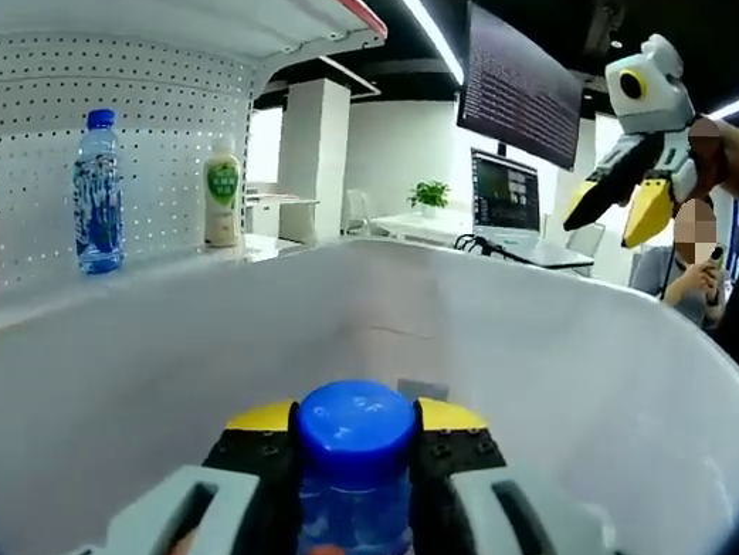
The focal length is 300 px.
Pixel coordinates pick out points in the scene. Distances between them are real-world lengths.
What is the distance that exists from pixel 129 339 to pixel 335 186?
4.652 meters

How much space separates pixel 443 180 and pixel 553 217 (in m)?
1.814

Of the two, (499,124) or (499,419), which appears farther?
(499,124)

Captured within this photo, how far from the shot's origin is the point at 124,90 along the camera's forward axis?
26.5cm

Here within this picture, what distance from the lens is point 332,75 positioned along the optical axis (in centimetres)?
388.6

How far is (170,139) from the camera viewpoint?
375 mm

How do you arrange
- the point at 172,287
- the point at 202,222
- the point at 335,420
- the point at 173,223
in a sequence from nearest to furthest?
the point at 335,420
the point at 172,287
the point at 173,223
the point at 202,222

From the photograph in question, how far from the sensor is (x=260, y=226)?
3.020 m

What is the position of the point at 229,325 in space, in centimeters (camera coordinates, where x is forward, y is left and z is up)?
(13.6, 7.0, -2.5)

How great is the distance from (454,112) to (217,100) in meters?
4.603

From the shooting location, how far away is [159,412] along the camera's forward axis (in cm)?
9.7

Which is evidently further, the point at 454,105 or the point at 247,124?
the point at 454,105

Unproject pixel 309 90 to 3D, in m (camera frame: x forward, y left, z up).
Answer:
(3.795, 0.872, 2.806)

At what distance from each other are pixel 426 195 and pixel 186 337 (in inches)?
107.39

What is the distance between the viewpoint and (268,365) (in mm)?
164

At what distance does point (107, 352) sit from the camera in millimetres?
77

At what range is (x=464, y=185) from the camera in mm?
4245

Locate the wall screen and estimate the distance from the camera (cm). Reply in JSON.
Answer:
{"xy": [521, 88], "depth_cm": 62.7}
